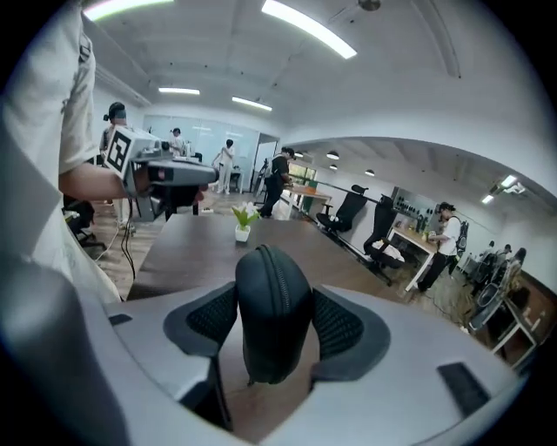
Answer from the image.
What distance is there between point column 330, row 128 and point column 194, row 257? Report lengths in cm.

379.2 cm.

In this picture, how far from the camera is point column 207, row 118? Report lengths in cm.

353.4 cm.

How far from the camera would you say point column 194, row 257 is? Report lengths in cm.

35.7 cm.

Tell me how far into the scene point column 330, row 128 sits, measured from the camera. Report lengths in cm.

279.8 cm.

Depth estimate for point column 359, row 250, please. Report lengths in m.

2.102 m.

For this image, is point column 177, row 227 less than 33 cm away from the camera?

No.

